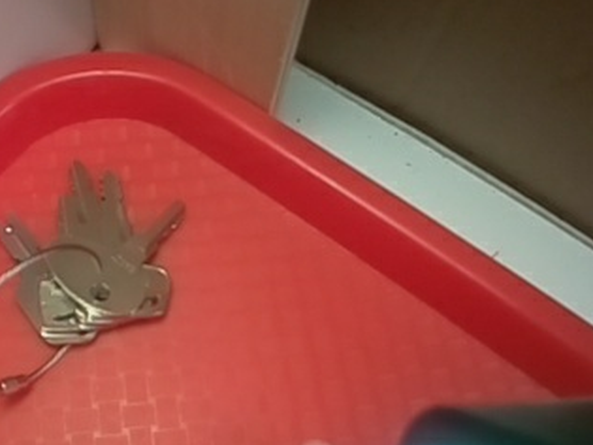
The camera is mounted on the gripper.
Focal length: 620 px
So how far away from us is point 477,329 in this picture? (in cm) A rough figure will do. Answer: 20 cm.
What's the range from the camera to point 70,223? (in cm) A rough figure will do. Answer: That's 19 cm.
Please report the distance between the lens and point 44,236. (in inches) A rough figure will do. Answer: It's 8 in away.
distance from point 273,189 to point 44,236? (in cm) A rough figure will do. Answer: 8 cm
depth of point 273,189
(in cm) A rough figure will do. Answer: Close to 21 cm.
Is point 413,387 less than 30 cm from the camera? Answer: Yep.
